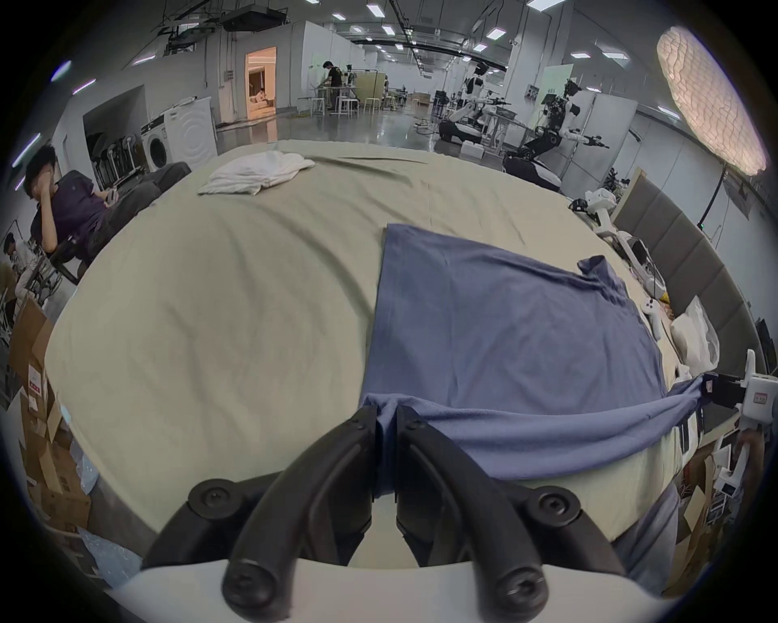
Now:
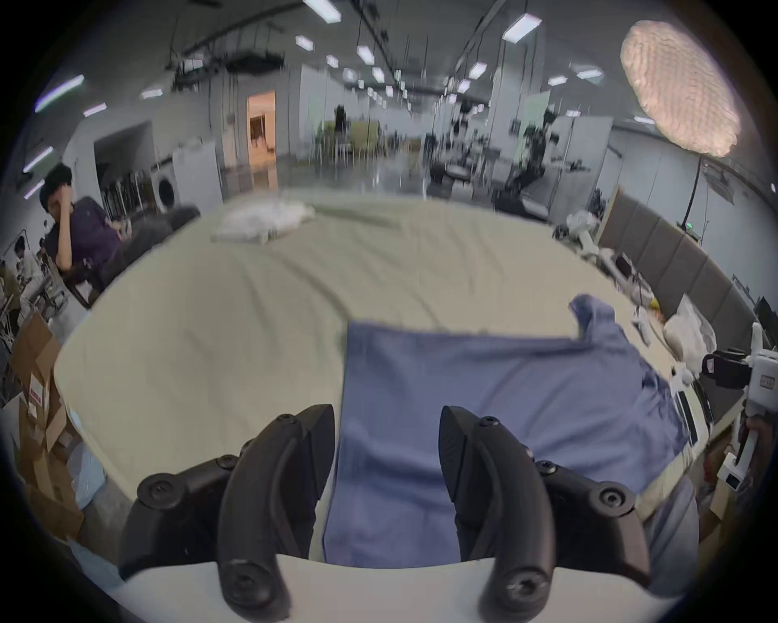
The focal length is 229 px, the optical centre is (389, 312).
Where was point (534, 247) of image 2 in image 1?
[552, 217]
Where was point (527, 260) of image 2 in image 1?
[546, 230]
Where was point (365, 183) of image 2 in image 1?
[369, 136]
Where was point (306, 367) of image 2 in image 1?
[298, 344]
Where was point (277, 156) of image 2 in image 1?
[277, 109]
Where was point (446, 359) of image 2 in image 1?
[462, 338]
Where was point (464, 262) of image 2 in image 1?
[481, 224]
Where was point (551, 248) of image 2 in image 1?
[567, 217]
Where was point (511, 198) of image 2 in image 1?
[523, 162]
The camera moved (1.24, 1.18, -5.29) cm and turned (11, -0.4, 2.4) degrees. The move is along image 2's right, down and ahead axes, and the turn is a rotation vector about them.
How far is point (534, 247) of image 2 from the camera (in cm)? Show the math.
Same point in image 1: (552, 217)
Lens distortion: too large to triangulate
Depth ≈ 67.1 cm
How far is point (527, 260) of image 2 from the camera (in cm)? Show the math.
Same point in image 1: (546, 230)
Lens distortion: too large to triangulate
Depth ≈ 57.4 cm
